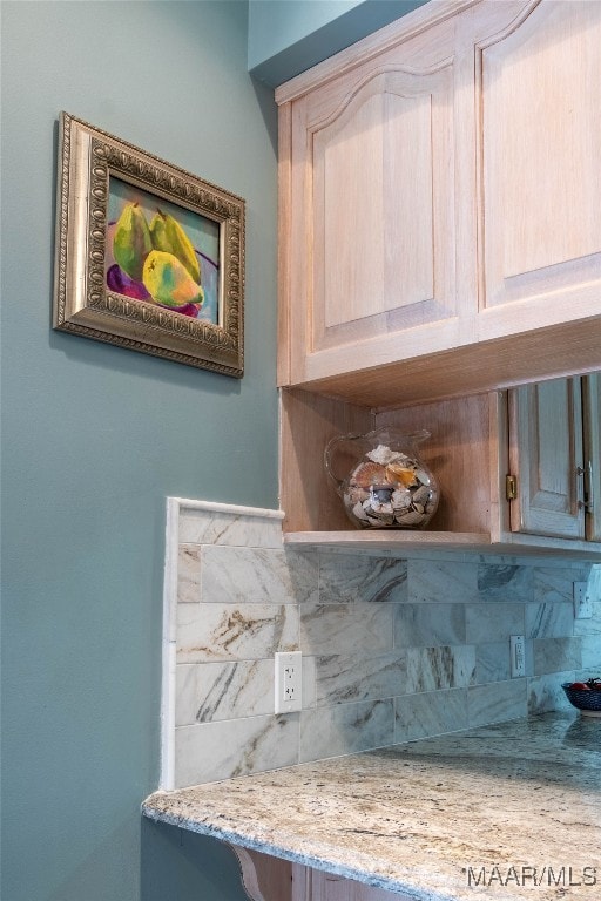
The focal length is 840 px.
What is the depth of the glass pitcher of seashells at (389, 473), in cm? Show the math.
Edges: (329, 479), (435, 479)
Physical size ≈ 20.9 cm
Apparent size = 435 - 329 = 106 px
Distance = focal length · physical size / apparent size = 840 · 20.9 / 106 = 165.6 cm
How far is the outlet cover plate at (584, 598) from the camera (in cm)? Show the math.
Edges: (580, 581), (584, 619)
Physical size ≈ 12.6 cm
Apparent size = √((584 - 580)² + (619 - 581)²) = 38 px
Distance = focal length · physical size / apparent size = 840 · 12.6 / 38 = 278.5 cm
